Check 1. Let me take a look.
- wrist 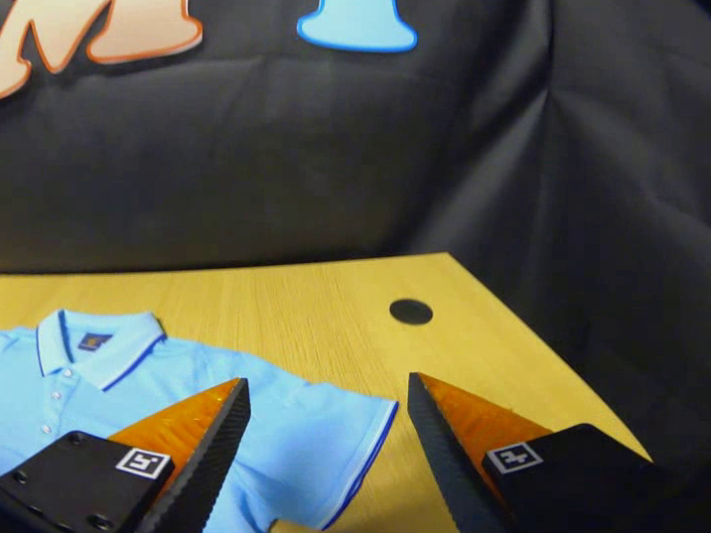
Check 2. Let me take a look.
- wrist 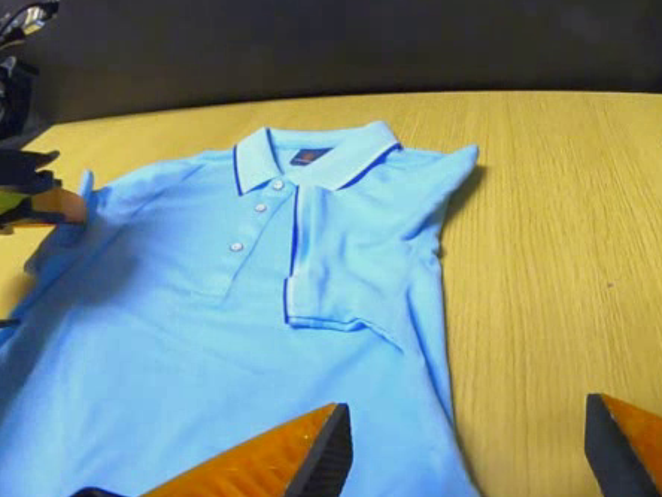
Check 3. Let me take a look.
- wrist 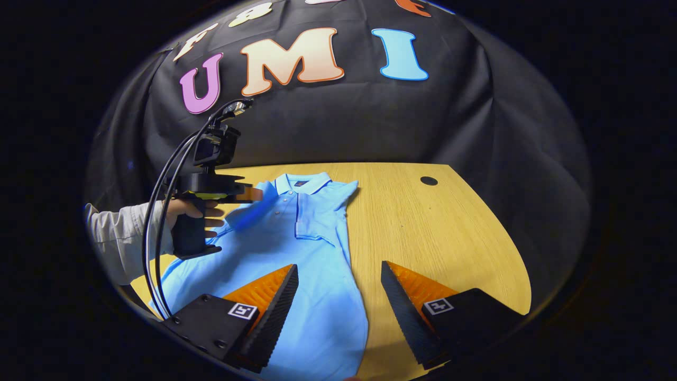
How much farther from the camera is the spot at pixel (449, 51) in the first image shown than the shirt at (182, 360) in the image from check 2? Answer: 3.1 in
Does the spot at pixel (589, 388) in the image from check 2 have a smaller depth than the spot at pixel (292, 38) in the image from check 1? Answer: yes
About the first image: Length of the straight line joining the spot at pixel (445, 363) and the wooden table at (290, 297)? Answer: about 7.8 in
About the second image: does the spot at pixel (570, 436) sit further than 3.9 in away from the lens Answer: yes
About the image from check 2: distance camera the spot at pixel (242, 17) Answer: about 19.7 in
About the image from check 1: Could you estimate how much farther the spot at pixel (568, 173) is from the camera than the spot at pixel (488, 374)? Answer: about 9.9 in
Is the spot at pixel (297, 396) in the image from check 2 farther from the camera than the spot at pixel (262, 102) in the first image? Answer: no
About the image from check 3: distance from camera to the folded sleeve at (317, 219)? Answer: about 12.5 in
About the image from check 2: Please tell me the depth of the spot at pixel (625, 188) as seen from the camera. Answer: about 12.6 in
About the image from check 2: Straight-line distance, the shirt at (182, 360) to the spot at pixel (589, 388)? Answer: about 9.3 in
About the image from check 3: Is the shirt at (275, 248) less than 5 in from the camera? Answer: no
